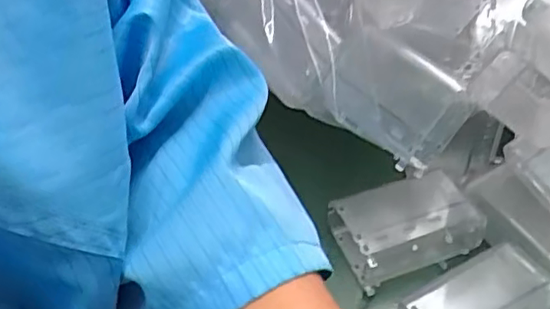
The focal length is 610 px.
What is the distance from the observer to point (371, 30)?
262mm

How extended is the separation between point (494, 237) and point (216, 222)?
0.130 m

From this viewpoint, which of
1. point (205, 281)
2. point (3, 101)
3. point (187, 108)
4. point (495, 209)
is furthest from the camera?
point (495, 209)

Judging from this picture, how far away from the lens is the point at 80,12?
0.180 metres

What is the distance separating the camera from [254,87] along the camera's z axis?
0.793 feet

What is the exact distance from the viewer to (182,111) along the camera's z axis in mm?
232

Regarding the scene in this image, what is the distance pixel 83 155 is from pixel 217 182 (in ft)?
0.155

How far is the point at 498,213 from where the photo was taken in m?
0.258

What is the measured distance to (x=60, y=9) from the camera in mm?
177

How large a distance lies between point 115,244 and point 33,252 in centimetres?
2.4

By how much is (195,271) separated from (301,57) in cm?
12.0

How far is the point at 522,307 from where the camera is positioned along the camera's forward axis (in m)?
0.226

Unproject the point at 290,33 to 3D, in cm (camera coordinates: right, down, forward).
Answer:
(0.7, -5.4, 27.2)

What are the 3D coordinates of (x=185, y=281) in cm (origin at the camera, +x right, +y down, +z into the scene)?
(-2.8, 3.9, 18.9)

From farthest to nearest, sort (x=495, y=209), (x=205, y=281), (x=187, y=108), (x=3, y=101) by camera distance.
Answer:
1. (x=495, y=209)
2. (x=187, y=108)
3. (x=205, y=281)
4. (x=3, y=101)

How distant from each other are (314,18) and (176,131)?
86mm

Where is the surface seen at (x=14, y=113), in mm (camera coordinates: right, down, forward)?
(-71, -11, 167)

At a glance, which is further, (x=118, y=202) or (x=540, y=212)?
(x=540, y=212)

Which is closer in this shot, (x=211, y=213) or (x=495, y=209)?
(x=211, y=213)

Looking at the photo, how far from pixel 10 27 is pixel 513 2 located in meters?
0.220

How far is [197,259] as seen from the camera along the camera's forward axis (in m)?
0.190

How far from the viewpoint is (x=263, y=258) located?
7.61 inches
